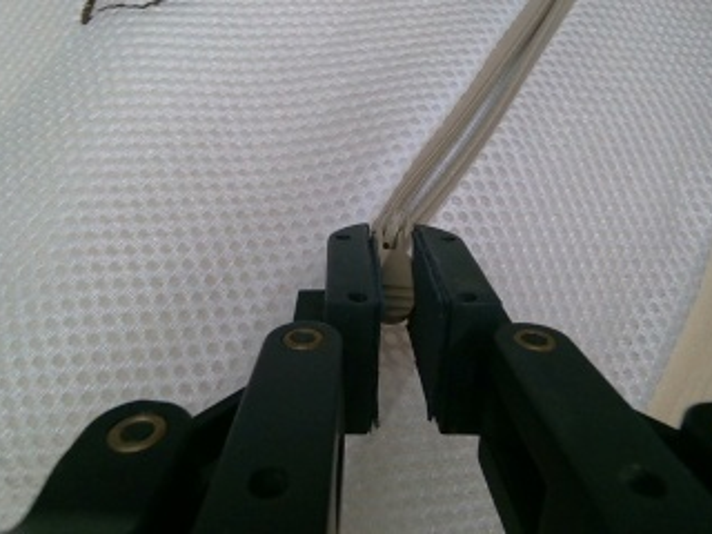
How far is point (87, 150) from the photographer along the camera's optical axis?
133 millimetres

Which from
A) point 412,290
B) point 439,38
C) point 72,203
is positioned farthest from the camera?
point 439,38

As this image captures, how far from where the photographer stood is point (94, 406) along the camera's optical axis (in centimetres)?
11.3

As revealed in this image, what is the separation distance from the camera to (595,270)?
138 millimetres

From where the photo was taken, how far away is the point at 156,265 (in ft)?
0.415

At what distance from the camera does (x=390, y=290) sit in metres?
0.100

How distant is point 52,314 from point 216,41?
9.1cm

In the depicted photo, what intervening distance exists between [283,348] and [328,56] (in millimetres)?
109

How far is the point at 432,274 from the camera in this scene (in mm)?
86

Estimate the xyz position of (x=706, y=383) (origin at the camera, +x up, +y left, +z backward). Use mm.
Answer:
(-32, -97, -132)

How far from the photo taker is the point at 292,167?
138 mm

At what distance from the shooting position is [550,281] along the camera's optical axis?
13.6cm

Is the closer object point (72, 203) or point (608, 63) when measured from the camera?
point (72, 203)

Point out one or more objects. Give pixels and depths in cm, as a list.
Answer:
- zipper [466, 123]: 14.4 cm

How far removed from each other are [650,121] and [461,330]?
0.411ft

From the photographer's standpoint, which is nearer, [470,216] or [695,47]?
[470,216]

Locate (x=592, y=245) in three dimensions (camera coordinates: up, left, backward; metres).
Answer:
(0.006, -0.069, -0.140)

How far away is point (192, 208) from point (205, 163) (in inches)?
0.54
